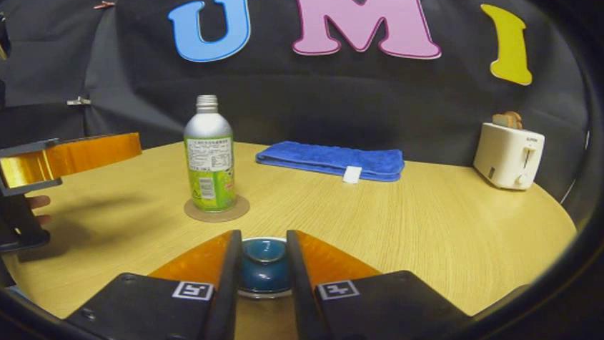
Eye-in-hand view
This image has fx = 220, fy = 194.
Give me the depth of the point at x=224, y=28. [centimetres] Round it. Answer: Around 50cm
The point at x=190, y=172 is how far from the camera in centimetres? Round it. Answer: Around 27cm
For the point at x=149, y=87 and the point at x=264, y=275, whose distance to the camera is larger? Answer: The point at x=149, y=87
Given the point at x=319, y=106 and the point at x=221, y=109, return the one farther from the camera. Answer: The point at x=221, y=109
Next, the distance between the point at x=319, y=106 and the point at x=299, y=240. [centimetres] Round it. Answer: Around 52cm
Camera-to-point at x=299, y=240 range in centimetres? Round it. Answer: Around 13cm
